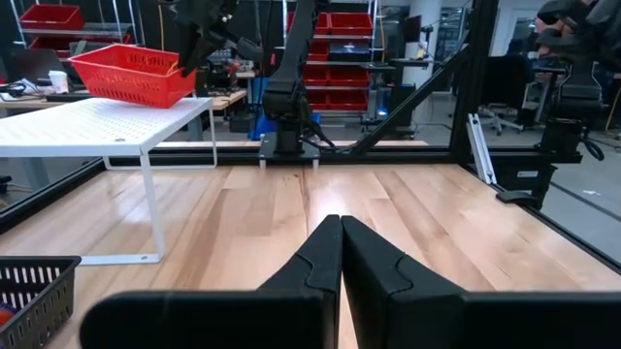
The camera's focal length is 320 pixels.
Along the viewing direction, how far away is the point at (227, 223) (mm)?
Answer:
431 millimetres
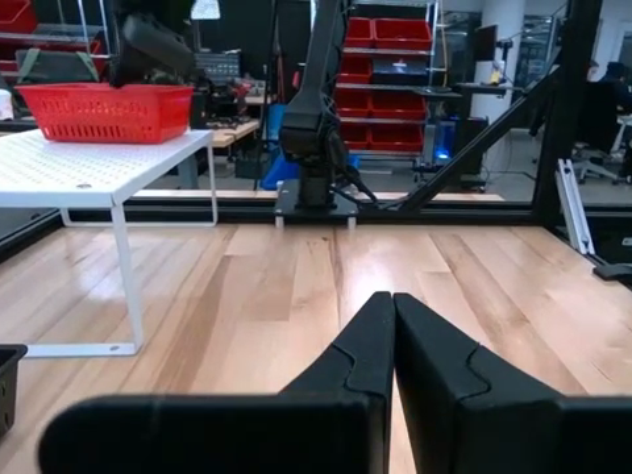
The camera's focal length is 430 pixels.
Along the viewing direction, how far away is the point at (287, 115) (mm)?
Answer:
599 millimetres
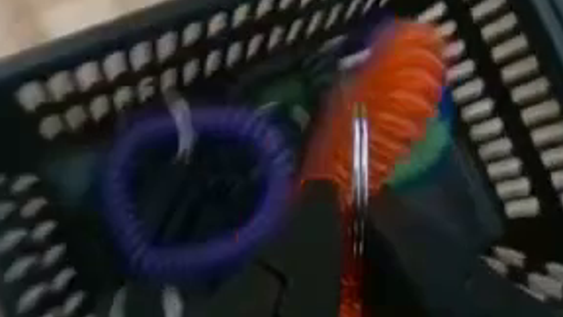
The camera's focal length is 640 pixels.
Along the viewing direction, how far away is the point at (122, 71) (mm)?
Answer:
157 millimetres
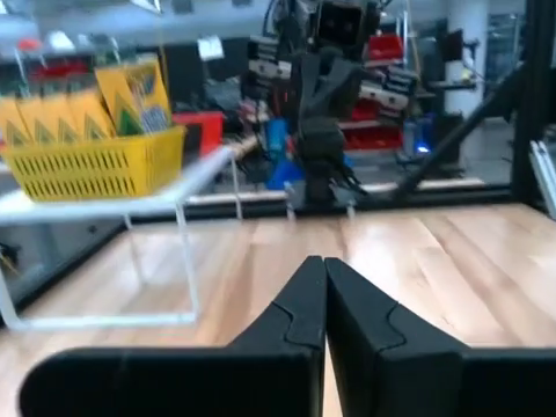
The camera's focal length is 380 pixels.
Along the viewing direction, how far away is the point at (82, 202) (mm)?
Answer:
377 millimetres
